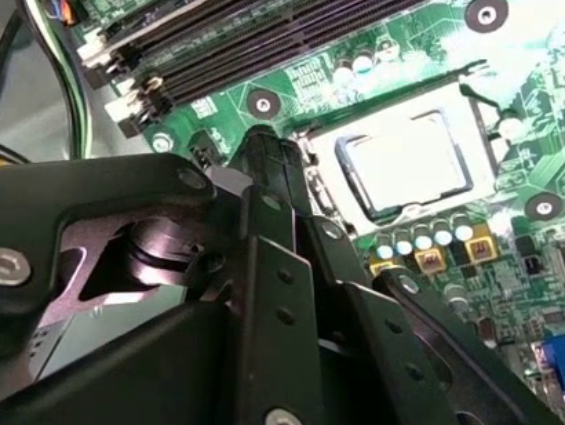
Quick one: depth of point [379, 313]?
Measured from the camera, point [379, 313] is 99 mm away.
For this image, determine the depth of point [349, 90].
Measured from the camera, point [349, 90] is 187 mm away.
Estimate depth: point [99, 258].
The distance from the camera to point [99, 258] is 107 mm.
How far off is point [215, 341] from point [99, 258]?
Measured in 3D, the distance from point [99, 258] to point [215, 341] is 38 mm.
Between point [215, 341] and point [130, 101], which is further from where the shot was taken?
Of the pair point [130, 101] and point [215, 341], the one farther out is point [130, 101].
From where this photo was taken, how far away is point [553, 387]?
The z-distance from the camera to point [553, 387] is 241 mm.
At what distance from the camera does point [342, 53] appear?
From the viewpoint of this photo, point [342, 53] is 179 mm away.
